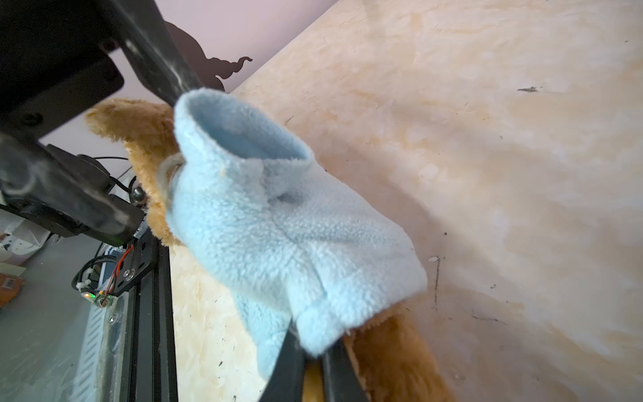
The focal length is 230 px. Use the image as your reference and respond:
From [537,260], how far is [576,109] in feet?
0.428

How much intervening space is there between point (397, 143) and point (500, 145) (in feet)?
0.286

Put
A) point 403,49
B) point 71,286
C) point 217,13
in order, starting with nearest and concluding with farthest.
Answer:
point 403,49 < point 71,286 < point 217,13

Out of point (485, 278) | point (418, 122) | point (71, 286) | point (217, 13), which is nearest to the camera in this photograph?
point (485, 278)

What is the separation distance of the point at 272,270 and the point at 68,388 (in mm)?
361

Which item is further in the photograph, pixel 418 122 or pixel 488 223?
pixel 418 122

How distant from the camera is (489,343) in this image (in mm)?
131

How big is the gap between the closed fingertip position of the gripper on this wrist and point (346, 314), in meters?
0.033

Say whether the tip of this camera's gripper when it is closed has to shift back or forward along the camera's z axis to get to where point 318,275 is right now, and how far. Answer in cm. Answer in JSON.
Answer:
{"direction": "back", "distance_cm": 2.1}

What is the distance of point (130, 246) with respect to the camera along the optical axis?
1.121 ft

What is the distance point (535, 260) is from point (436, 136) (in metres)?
0.126

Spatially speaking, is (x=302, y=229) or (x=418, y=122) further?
(x=418, y=122)

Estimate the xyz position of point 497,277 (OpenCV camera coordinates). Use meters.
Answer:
(0.120, 0.053, 0.146)

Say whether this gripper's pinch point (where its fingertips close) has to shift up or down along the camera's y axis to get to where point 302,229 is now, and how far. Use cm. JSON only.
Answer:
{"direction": "up", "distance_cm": 3.8}

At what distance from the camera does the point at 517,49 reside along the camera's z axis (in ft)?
0.795

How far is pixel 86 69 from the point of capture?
0.115m

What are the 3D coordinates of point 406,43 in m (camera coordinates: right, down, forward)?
(0.145, -0.210, 0.344)

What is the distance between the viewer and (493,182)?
17.9cm

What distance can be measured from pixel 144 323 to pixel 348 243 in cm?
30.0

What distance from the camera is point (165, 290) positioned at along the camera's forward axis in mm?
277

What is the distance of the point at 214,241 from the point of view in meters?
0.076

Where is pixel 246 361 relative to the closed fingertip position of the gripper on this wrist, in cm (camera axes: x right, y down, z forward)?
(-5.3, 8.3, 9.3)

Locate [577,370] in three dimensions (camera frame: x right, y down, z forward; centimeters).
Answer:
(13.3, 8.4, 11.3)

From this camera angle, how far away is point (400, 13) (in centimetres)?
40.5

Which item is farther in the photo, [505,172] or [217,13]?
[217,13]

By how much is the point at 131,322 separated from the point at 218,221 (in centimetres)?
30.0

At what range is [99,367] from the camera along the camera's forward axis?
0.246m
